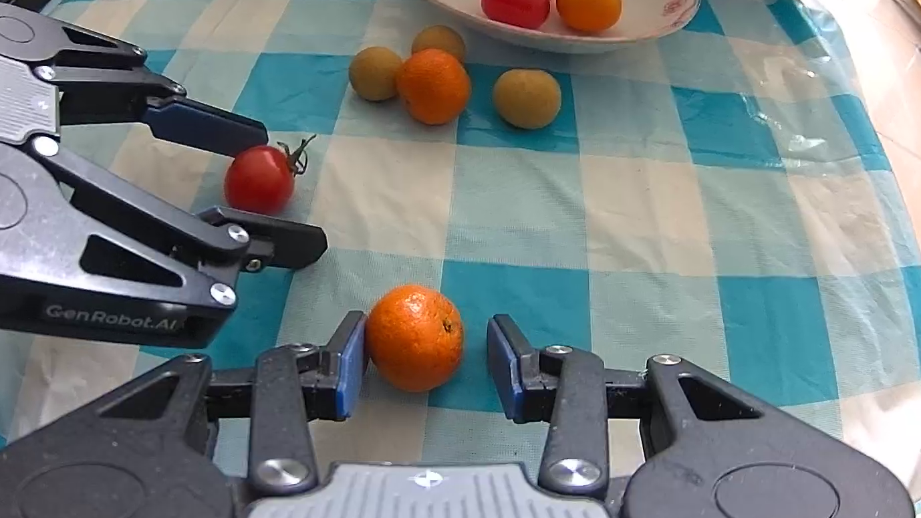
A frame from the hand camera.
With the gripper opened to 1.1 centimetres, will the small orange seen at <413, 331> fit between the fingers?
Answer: No.
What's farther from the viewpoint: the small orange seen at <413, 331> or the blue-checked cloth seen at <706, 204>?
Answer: The blue-checked cloth is further away.
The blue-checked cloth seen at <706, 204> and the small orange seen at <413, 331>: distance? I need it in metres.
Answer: About 0.148 metres.
